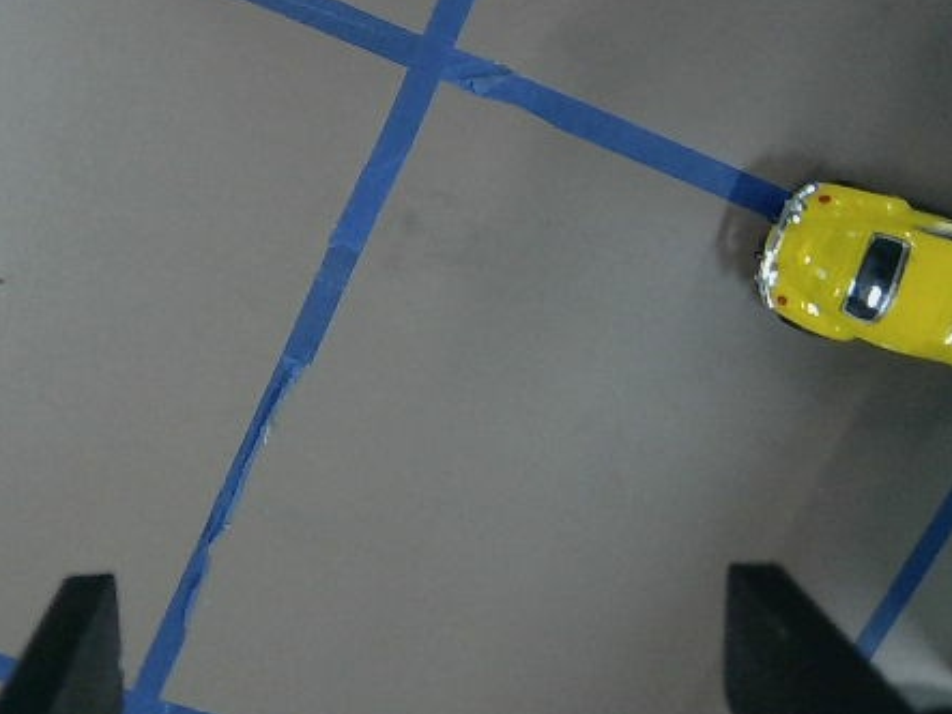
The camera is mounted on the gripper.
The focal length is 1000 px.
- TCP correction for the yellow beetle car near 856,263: Right: 13.9cm, up: 3.3cm
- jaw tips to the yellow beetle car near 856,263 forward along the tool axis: 13.9cm
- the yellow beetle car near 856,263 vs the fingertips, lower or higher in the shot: Higher
